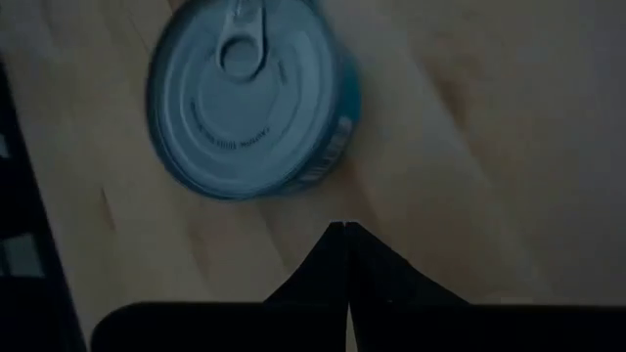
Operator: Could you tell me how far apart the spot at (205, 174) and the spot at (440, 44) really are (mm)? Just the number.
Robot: 106
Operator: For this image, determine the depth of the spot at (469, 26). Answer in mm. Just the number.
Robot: 121
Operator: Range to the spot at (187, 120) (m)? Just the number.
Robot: 0.128
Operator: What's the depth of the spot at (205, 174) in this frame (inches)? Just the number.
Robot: 4.9
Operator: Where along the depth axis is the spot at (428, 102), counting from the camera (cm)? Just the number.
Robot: 12.6
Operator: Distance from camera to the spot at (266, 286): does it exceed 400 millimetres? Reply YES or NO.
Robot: NO
